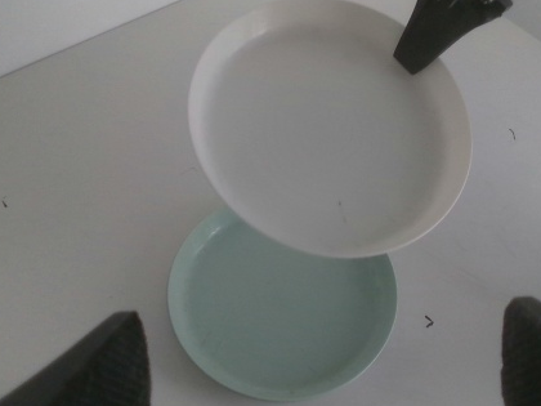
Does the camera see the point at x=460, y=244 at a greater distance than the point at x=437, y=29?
Yes
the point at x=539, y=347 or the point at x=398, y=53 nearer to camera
Pretty sure it's the point at x=539, y=347.
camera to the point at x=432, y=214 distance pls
0.355 m or so.
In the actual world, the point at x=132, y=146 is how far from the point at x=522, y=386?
About 0.558 m apart.
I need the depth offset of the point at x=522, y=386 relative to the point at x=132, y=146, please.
Approximately -0.516 m.
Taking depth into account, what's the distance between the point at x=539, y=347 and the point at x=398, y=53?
0.310 m or so.
